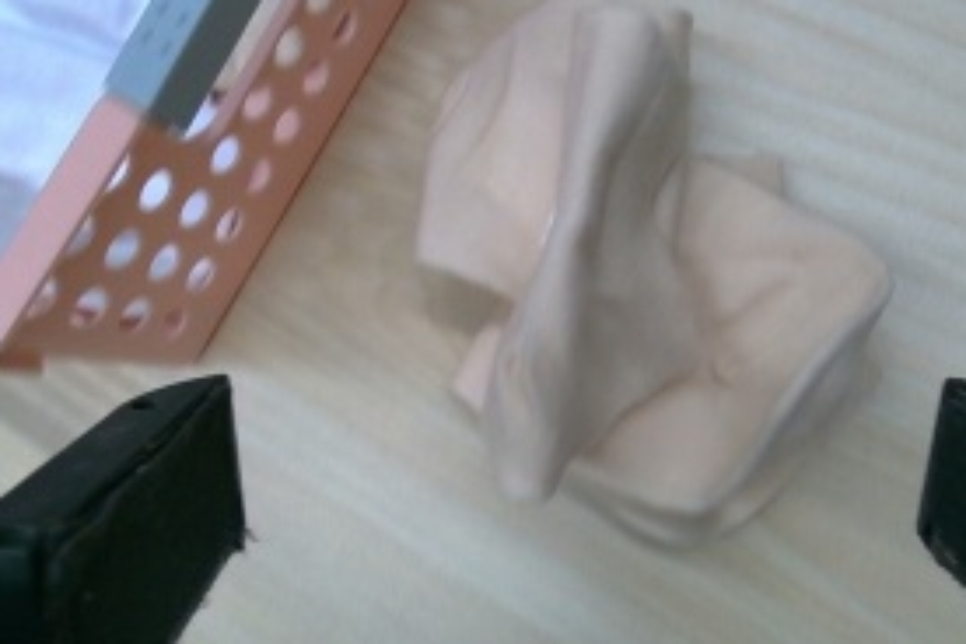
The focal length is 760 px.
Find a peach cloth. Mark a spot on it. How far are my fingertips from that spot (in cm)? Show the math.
Where the fingertips would meet: pixel (569, 418), depth ≈ 11.2 cm
Peach cloth: pixel (656, 372), depth ≈ 18.0 cm
Ahead = object depth - fingertip depth = 18.0 - 11.2 = 6.8 cm
Right of the fingertips ≈ 2.6 cm
Down from the fingertips ≈ -0.6 cm
Total distance = sqrt(ahead^2 + right^2 + down^2) = sqrt(6.8^2 + 2.6^2 + (-0.6)^2) = 7.3 cm
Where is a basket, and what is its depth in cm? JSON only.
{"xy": [110, 285], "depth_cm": 16.8}
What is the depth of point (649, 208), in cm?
17.7
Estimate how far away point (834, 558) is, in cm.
18.2
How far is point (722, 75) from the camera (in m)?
0.20
